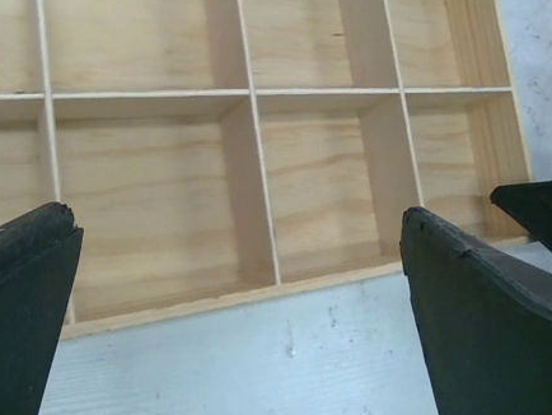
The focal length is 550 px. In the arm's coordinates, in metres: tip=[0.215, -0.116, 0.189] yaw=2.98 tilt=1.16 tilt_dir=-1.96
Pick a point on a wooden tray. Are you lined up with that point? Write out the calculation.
Wooden tray: at (110, 26)
Spot straight below the gripper: (102, 247)
Gap right in the picture ≈ -0.006 m
Gap up in the picture ≈ 0.131 m
Picture right, in the arm's axes = (cos(yaw), sin(yaw)) = (cos(2.98), sin(2.98)) = (-0.987, 0.161)
Picture up, in the arm's axes = (-sin(yaw), cos(yaw)) = (-0.161, -0.987)
Move = gap right × picture right + gap up × picture up = -0.006 × (-0.987, 0.161) + 0.131 × (-0.161, -0.987) = (-0.015, -0.130) m
New position = tip + move = (0.215, -0.116) + (-0.015, -0.130) = (0.200, -0.246) m
Distance to move = √((-0.015)² + (-0.130)²) = 0.131 m
Lined up (within 0.02 m)? 0.131 ≥ 0.02, so no
